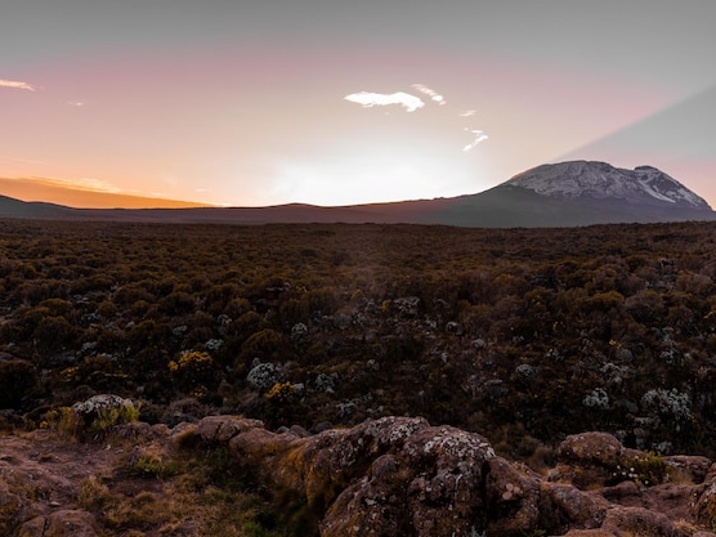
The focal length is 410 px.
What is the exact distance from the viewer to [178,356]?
16.1 metres

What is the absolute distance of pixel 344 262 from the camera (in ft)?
120

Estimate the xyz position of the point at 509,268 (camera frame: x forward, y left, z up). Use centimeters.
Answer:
(2608, -948, -1)

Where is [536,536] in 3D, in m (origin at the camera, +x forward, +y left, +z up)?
(5.21, -2.23, -3.35)

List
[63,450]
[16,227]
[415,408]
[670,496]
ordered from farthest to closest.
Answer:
1. [16,227]
2. [415,408]
3. [63,450]
4. [670,496]

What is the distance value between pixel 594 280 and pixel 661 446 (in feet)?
40.8

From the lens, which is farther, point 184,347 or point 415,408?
point 184,347

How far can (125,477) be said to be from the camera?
7.77 meters

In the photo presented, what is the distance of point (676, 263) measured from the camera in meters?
24.4

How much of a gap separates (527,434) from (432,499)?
6.69 m

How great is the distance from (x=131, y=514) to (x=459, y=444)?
5314 mm

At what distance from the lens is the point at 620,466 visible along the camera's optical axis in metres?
7.68

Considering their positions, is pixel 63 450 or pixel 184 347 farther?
pixel 184 347

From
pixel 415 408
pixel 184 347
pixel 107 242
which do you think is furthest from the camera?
pixel 107 242

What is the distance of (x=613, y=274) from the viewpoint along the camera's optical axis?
2172 cm

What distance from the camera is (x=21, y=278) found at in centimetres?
2418

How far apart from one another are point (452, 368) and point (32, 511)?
1169 cm

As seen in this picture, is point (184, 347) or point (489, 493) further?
point (184, 347)

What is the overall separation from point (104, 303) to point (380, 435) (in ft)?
61.4

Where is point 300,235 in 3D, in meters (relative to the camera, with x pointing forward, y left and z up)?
(61.39, 8.59, 4.98)

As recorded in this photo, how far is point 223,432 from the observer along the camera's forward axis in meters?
9.18

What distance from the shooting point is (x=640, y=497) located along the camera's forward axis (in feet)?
22.7

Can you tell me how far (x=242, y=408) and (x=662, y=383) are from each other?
12.7 meters
